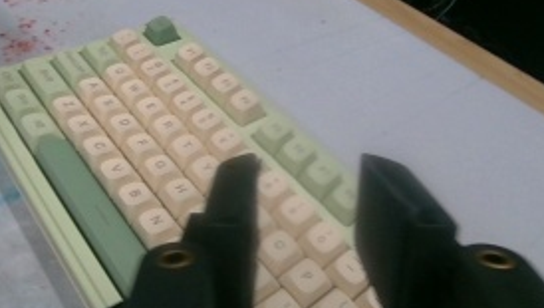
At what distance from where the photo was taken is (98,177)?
0.211 meters

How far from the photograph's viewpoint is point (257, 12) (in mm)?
418

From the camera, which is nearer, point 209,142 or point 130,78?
point 209,142

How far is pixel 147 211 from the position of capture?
0.196m

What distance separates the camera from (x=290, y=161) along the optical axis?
0.228m

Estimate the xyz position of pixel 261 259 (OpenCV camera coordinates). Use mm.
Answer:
(-5, 47, 191)

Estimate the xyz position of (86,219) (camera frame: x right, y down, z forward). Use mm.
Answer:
(-83, 29, 190)

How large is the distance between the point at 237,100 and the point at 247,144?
3.1 centimetres

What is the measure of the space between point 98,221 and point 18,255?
0.049 meters

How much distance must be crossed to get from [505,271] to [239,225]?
0.045 m

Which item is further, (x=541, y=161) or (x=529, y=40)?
(x=529, y=40)

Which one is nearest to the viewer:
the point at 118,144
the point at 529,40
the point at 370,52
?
the point at 118,144

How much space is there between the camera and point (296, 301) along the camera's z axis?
0.179m

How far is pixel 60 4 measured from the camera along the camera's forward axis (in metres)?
0.367

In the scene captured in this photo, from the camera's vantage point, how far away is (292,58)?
0.371 meters

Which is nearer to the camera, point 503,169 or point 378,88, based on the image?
point 503,169

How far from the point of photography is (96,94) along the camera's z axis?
250mm

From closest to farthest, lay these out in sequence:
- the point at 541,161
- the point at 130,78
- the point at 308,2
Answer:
the point at 130,78 → the point at 541,161 → the point at 308,2

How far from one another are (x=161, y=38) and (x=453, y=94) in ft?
0.801

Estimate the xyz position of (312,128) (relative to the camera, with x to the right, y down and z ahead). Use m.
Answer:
(0.029, -0.018, 0.309)

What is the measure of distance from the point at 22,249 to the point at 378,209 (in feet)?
0.608

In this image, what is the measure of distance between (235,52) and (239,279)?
30.6cm

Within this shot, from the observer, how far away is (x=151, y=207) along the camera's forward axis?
0.201 metres
